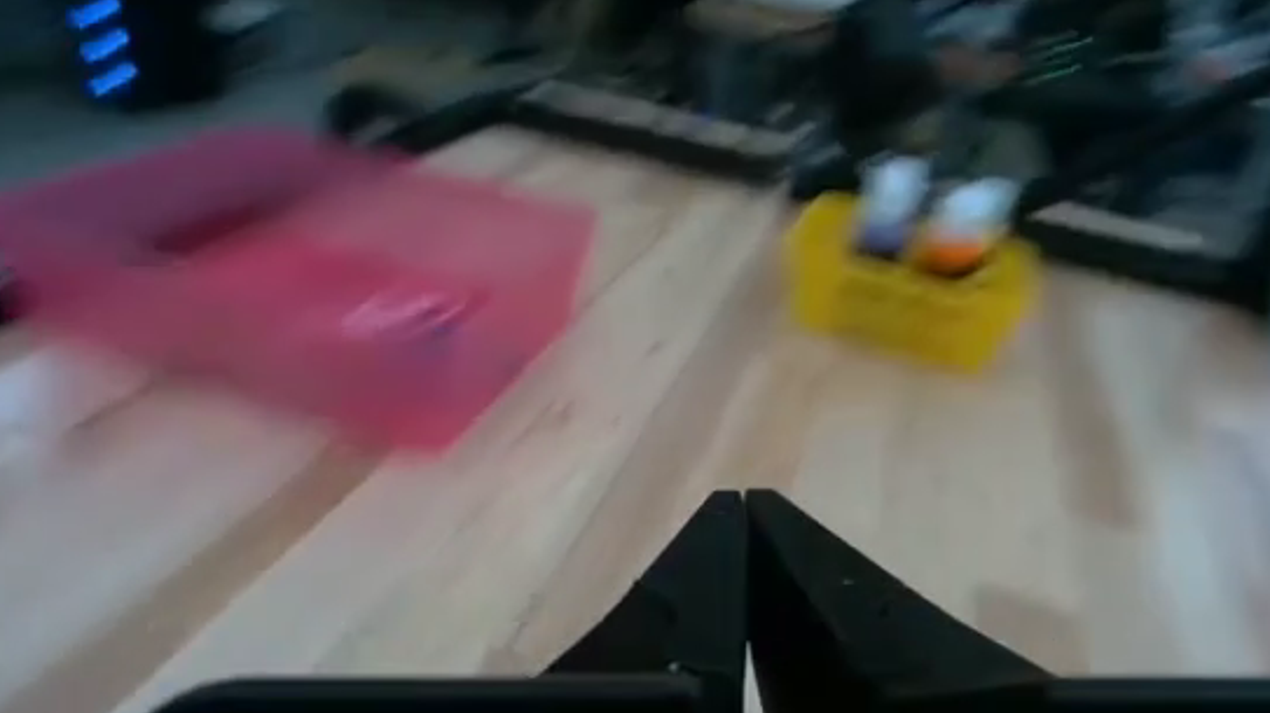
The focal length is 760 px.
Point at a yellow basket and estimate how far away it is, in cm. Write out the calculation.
Location: (941, 319)
Endpoints: (789, 253), (1023, 313)
Size in the image = √((1023 - 789)² + (313 - 253)²) = 242 px
Actual size ≈ 14.2 cm
Depth = focal length · actual size / size in the image = 760 · 14.2 / 242 = 44.6 cm
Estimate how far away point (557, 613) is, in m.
0.288
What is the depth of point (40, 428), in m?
0.329
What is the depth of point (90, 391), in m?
0.353
